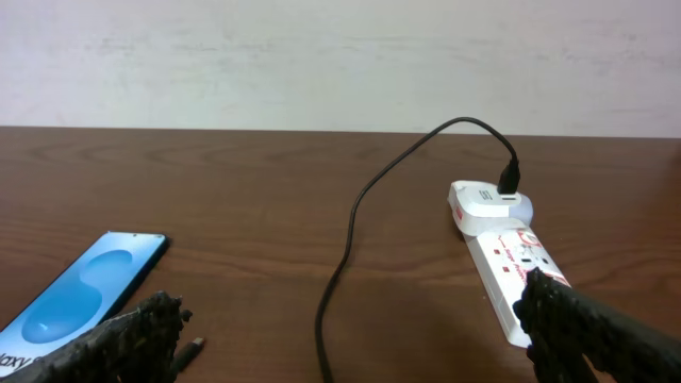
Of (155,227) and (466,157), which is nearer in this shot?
(155,227)

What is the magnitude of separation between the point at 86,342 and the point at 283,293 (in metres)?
0.246

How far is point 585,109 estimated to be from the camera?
1.881 feet

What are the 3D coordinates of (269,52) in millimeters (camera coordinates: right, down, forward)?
(-108, -220, 551)

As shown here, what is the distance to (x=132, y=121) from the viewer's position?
0.626 meters

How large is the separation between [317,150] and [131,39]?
13.76 inches

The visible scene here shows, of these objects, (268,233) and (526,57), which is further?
(526,57)

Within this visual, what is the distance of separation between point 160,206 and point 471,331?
370 mm

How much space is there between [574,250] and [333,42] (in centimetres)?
42.8

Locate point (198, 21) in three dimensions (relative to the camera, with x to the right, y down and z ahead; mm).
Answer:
(-215, -261, 532)

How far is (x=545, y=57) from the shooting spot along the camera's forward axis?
536 mm

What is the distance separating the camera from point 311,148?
0.562 metres

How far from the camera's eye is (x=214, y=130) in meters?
0.626

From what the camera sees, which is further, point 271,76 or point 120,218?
point 271,76

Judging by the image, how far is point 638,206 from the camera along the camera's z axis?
425 mm

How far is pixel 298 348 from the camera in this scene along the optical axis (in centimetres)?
26.3

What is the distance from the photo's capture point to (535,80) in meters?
0.554

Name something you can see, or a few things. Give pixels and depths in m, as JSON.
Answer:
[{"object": "socket", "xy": [516, 267], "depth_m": 0.298}]
